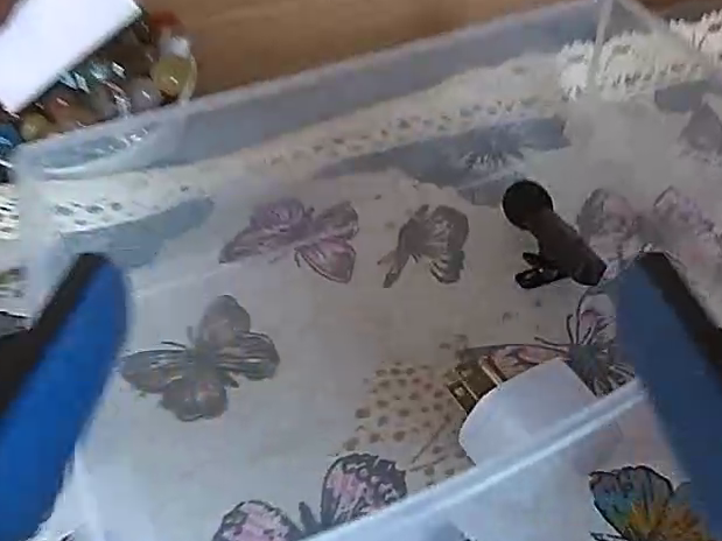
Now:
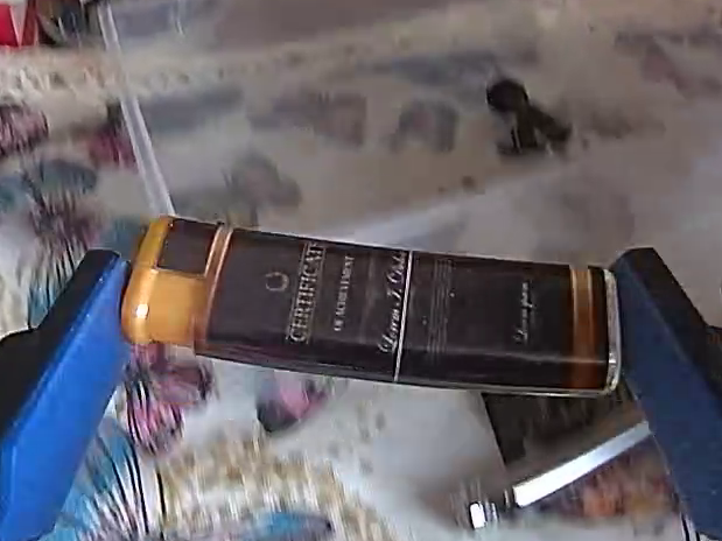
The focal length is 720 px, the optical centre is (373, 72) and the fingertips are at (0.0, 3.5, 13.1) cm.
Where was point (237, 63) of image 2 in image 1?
[202, 175]
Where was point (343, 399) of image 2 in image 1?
out of view
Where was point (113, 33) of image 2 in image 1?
[48, 168]
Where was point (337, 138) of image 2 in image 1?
[322, 270]
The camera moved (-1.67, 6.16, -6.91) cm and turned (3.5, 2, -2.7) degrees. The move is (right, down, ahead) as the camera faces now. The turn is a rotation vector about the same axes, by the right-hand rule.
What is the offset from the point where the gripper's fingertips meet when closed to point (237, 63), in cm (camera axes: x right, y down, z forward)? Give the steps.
Same point in image 1: (202, 175)
Lens distortion: small
Without the rotation = (202, 175) rotated by (-3.5, -2, 2.7) degrees = (167, 213)
Disparity in y = 213 - 63 = 150 px
Pixels from centre = 213 - 72 = 141 px
Depth = (focal length * move down - pixels from centre * move ahead) / disparity = (720 * 6.16 - 141 * (-6.91)) / 150 = (4435.2 - (-974.31)) / 150 = 5409.51 / 150 = 36.1 cm
Right of the camera = (x - centre x) * depth / focal length = (237 - 373) * 36.1 / 720 = -6.8 cm
Down from the camera = (y - centre y) * depth / focal length = (63 - 72) * 36.1 / 720 = -0.5 cm
From the fingertips = (right, down, depth) - fingertips = (-6.8, -0.5, 36.1) - (0.0, 3.5, 13.1) = (-6.8, -4.0, 23.0) cm
Is that point where the fingertips would close? no
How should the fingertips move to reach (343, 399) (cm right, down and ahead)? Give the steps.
Same point in image 1: out of view, so can't triangulate
Estimated depth ~ 22.0 cm
Right of the camera ~ -1.0 cm
Down from the camera ~ 10.8 cm
From the fingertips = (right, down, depth) - fingertips = (-1.0, 10.8, 22.0) - (0.0, 3.5, 13.1) = (-1.0, 7.3, 8.9) cm
Is that point where the fingertips would close? no
